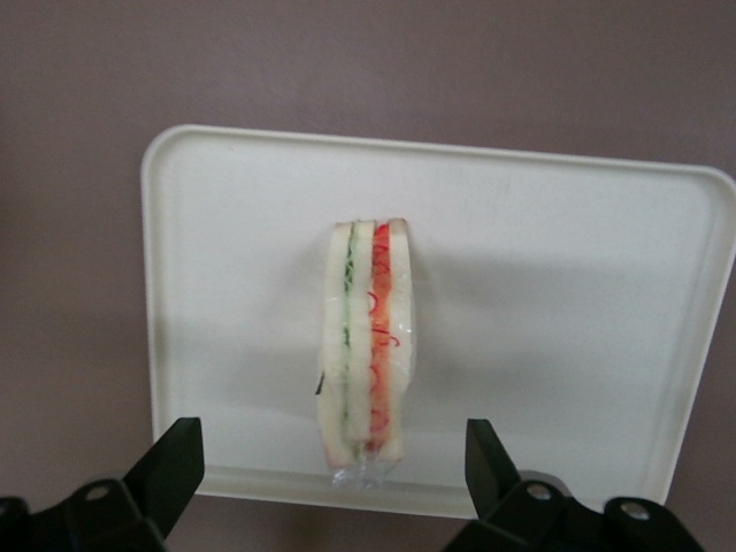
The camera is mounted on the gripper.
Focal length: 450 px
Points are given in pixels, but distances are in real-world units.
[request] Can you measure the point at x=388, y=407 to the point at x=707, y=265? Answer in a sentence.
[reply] The segment joining the point at x=388, y=407 and the point at x=707, y=265 has a length of 22.9 cm.
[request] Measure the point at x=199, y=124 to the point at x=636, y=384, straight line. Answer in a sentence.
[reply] The segment joining the point at x=199, y=124 and the point at x=636, y=384 has a length of 34.4 cm.
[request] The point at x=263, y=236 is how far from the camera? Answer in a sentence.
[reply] From the look of it, the point at x=263, y=236 is 29.7 cm from the camera.
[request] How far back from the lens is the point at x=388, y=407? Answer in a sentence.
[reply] The point at x=388, y=407 lies at roughly 25.5 cm from the camera.
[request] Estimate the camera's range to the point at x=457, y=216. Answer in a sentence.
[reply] Relative to the camera, the point at x=457, y=216 sits at a depth of 28.9 cm.
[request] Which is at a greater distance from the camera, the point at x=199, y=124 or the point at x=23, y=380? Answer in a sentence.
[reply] Depth comparison of the point at x=199, y=124 and the point at x=23, y=380: the farther is the point at x=23, y=380.
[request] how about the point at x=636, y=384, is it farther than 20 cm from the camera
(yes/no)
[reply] Yes.
